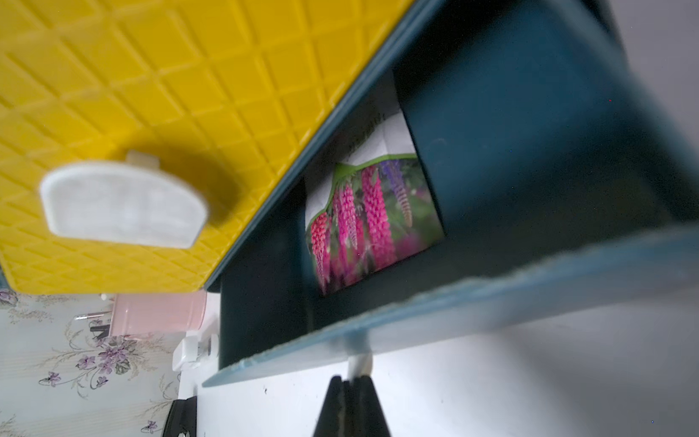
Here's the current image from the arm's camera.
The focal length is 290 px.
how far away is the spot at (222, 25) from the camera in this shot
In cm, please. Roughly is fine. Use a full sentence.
The camera is separated from the spot at (222, 25) by 6 centimetres.
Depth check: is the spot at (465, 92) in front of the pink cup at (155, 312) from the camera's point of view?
yes
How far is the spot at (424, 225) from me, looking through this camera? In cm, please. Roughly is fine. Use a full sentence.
Relative to the camera, the spot at (424, 225) sits at a depth of 12 centimetres.
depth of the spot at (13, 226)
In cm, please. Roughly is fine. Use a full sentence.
The distance between the camera and the spot at (13, 226) comes out to 9 centimetres.
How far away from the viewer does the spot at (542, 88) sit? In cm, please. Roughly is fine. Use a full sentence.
The camera is separated from the spot at (542, 88) by 9 centimetres.
